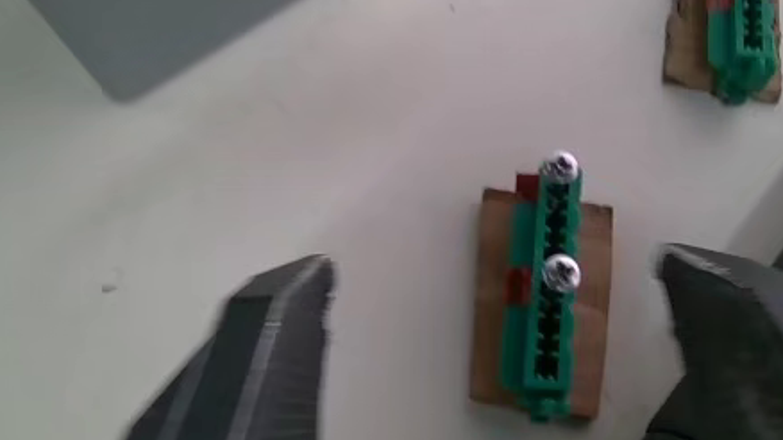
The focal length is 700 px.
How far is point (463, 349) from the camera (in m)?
0.14
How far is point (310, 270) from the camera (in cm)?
9.7
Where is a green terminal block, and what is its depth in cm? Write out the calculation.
Pixel: (542, 281)
Edge pixels: (532, 419), (552, 156)
Span in pixels = sqrt((552 - 532)^2 + (419 - 156)^2) = 264 px
Actual span ≈ 4.9 cm
Distance from the camera = focal length * actual span / span in pixels = 700 * 4.9 / 264 = 13.0 cm
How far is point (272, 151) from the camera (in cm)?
15.7
